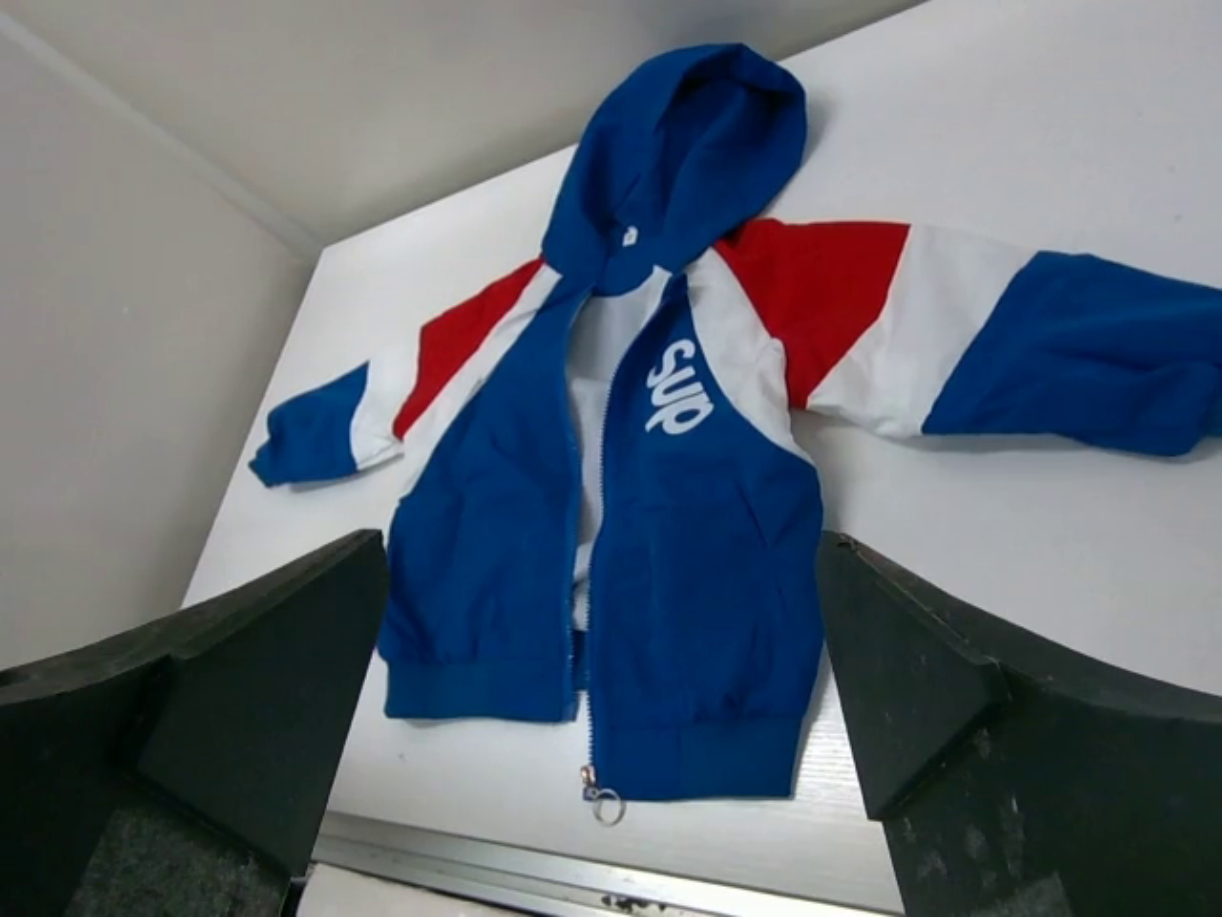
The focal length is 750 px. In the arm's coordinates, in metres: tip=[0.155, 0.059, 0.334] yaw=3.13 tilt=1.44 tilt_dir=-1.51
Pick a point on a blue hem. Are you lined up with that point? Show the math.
Blue hem: at (739, 759)
Going straight down, the gripper lands at: (949, 772)
Offset right in the picture ≈ -0.112 m
Offset up in the picture ≈ 0.015 m
Picture right, in the arm's axes = (cos(yaw), sin(yaw)) = (cos(3.13), sin(3.13)) = (-1.000, 0.012)
Picture up, in the arm's axes = (-sin(yaw), cos(yaw)) = (-0.012, -1.000)
Move = offset right × picture right + offset up × picture up = -0.112 × (-1.000, 0.012) + 0.015 × (-0.012, -1.000) = (0.112, -0.016) m
New position = tip + move = (0.155, 0.059) + (0.112, -0.016) = (0.267, 0.043) m
Distance to move = √(0.112² + (-0.016)²) = 0.113 m
Lined up (within 0.02 m)? 0.113 ≥ 0.02, so no
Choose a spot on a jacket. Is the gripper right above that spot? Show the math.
Jacket: at (608, 516)
Going straight down, the gripper lands at: (949, 772)
Offset right in the picture ≈ -0.199 m
Offset up in the picture ≈ 0.191 m
Picture right, in the arm's axes = (cos(yaw), sin(yaw)) = (cos(3.13), sin(3.13)) = (-1.000, 0.012)
Picture up, in the arm's axes = (-sin(yaw), cos(yaw)) = (-0.012, -1.000)
Move = offset right × picture right + offset up × picture up = -0.199 × (-1.000, 0.012) + 0.191 × (-0.012, -1.000) = (0.197, -0.193) m
New position = tip + move = (0.155, 0.059) + (0.197, -0.193) = (0.352, -0.134) m
Distance to move = √(0.197² + (-0.193)²) = 0.276 m
Lined up (within 0.02 m)? 0.276 ≥ 0.02, so no
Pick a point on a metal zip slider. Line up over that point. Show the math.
Metal zip slider: at (600, 797)
Going straight down, the gripper lands at: (949, 772)
Offset right in the picture ≈ -0.213 m
Offset up in the picture ≈ 0.002 m
Picture right, in the arm's axes = (cos(yaw), sin(yaw)) = (cos(3.13), sin(3.13)) = (-1.000, 0.012)
Picture up, in the arm's axes = (-sin(yaw), cos(yaw)) = (-0.012, -1.000)
Move = offset right × picture right + offset up × picture up = -0.213 × (-1.000, 0.012) + 0.002 × (-0.012, -1.000) = (0.213, -0.005) m
New position = tip + move = (0.155, 0.059) + (0.213, -0.005) = (0.368, 0.054) m
Distance to move = √(0.213² + (-0.005)²) = 0.213 m
Lined up already (within 0.02 m)? 0.213 ≥ 0.02, so no
